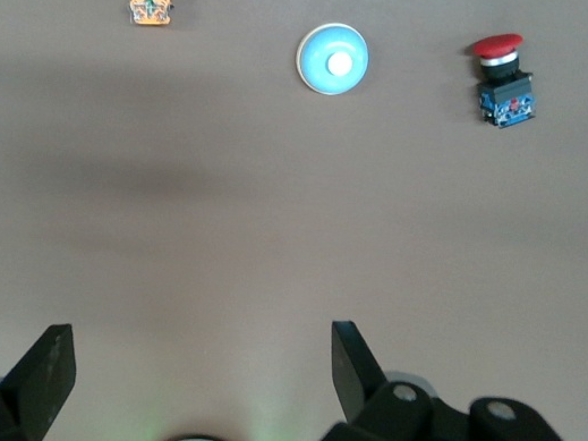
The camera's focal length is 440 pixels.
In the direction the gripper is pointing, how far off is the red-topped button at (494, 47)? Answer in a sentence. Only counting the approach direction, the red-topped button at (494, 47) is forward of the fingertip plane by 8.9 in.
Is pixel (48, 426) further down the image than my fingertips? Yes.
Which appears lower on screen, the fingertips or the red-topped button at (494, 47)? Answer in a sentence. In the photo, the fingertips appear lower than the red-topped button at (494, 47).
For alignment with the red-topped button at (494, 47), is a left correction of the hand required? No.
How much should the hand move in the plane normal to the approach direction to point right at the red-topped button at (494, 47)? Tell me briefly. The gripper should go 9.4 in right and 5.5 in up.
